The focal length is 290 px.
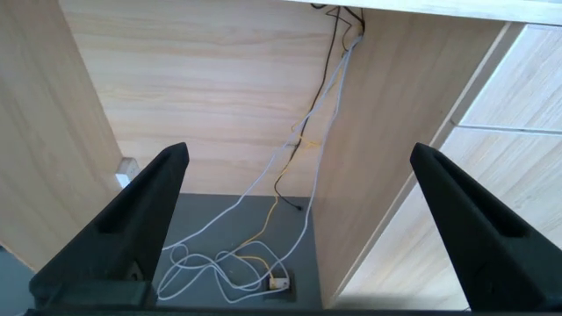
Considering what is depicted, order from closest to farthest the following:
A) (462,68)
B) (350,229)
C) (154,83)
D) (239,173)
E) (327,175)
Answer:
(462,68) < (350,229) < (154,83) < (327,175) < (239,173)

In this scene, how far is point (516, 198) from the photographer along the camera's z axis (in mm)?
480

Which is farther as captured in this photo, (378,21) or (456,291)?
(456,291)

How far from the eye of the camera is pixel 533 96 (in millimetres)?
334

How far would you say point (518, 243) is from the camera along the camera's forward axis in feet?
0.266

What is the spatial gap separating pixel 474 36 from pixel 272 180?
2.858 feet

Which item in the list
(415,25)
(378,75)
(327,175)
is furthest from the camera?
(327,175)

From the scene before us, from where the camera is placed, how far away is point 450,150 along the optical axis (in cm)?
40.1

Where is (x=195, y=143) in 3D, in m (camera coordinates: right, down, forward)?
(-0.297, -0.081, 1.023)

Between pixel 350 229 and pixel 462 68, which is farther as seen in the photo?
pixel 350 229

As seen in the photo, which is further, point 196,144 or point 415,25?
point 196,144

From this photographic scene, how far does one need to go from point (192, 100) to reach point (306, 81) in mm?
346

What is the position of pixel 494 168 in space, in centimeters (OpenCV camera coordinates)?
(30.4, 0.2, 42.5)

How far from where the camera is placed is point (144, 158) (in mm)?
1071

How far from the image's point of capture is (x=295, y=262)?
3.494 feet

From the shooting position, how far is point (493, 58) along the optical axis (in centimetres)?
32.2

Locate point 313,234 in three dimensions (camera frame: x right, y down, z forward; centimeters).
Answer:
(12.2, 25.6, 112.7)

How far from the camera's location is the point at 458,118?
0.371 m

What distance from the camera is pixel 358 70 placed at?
0.734m

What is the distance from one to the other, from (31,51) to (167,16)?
0.970 feet

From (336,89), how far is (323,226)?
45.6 centimetres

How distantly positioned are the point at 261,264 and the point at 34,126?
29.64 inches

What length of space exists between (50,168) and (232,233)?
0.596 metres
